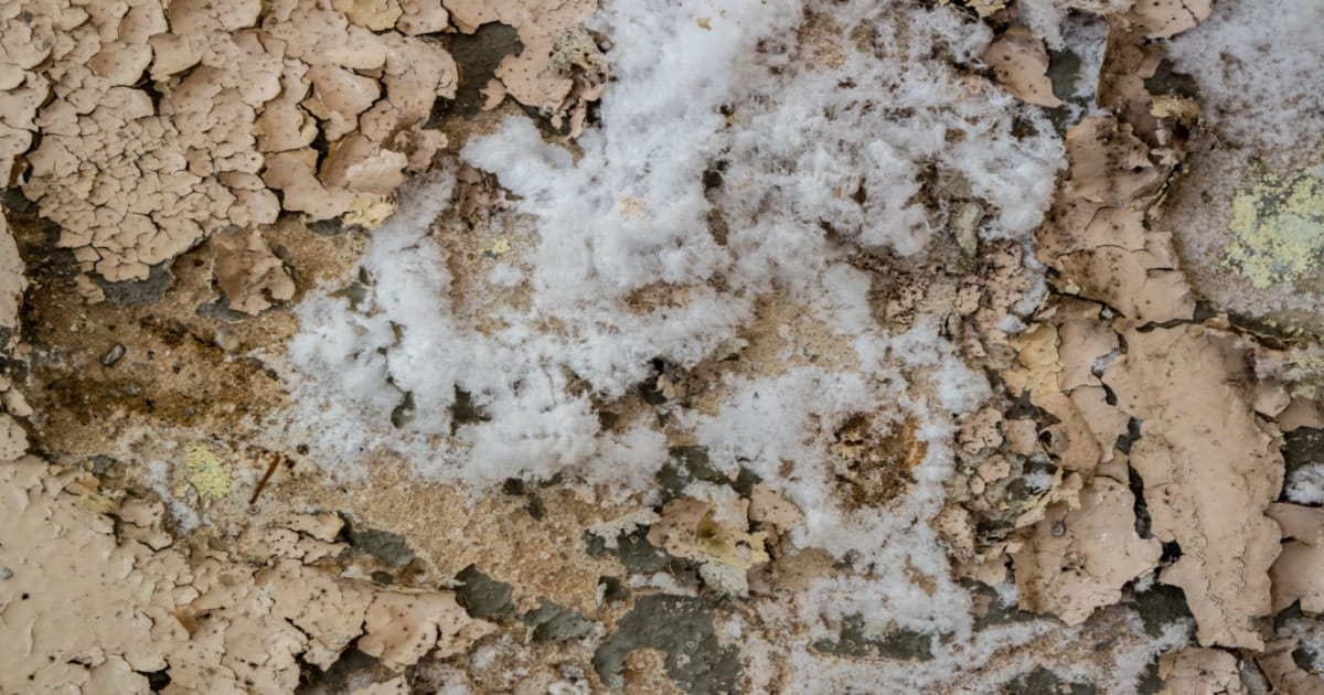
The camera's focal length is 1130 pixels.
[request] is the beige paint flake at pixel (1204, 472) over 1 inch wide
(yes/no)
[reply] Yes.
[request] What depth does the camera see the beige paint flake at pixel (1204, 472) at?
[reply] 345 millimeters.
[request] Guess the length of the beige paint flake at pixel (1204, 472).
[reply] 100 millimeters.
